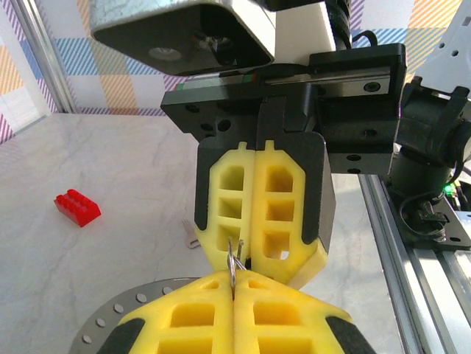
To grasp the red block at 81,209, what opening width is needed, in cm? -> 3.3 cm.
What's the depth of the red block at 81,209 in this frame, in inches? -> 15.1 in.
